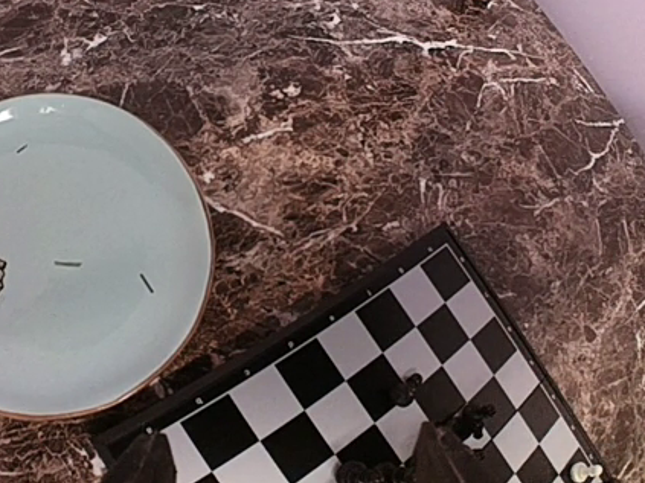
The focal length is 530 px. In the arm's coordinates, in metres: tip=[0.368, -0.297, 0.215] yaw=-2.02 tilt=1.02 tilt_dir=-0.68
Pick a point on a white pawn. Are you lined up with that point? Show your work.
White pawn: at (581, 471)
Going straight down, the gripper lands at: (172, 466)
Error right in the picture ≈ 0.282 m
Error up in the picture ≈ -0.027 m
Picture right, in the arm's axes = (cos(yaw), sin(yaw)) = (cos(-2.02), sin(-2.02)) = (-0.434, -0.901)
Picture up, in the arm's axes = (-sin(yaw), cos(yaw)) = (0.901, -0.434)
Move = error right · picture right + error up · picture up = 0.282 · (-0.434, -0.901) + (-0.027) · (0.901, -0.434) = (-0.147, -0.242) m
New position = tip + move = (0.368, -0.297) + (-0.147, -0.242) = (0.221, -0.539) m
Distance to move = √((-0.147)² + (-0.242)²) = 0.283 m
Lined up (within 0.02 m)? 0.283 ≥ 0.02, so no
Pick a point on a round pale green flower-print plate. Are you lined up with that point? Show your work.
Round pale green flower-print plate: at (49, 247)
Going straight down, the gripper lands at: (172, 466)
Error right in the picture ≈ -0.082 m
Error up in the picture ≈ 0.116 m
Picture right, in the arm's axes = (cos(yaw), sin(yaw)) = (cos(-2.02), sin(-2.02)) = (-0.434, -0.901)
Picture up, in the arm's axes = (-sin(yaw), cos(yaw)) = (0.901, -0.434)
Move = error right · picture right + error up · picture up = -0.082 · (-0.434, -0.901) + 0.116 · (0.901, -0.434) = (0.140, 0.024) m
New position = tip + move = (0.368, -0.297) + (0.140, 0.024) = (0.508, -0.273) m
Distance to move = √(0.140² + 0.024²) = 0.142 m
Lined up (within 0.02 m)? 0.142 ≥ 0.02, so no
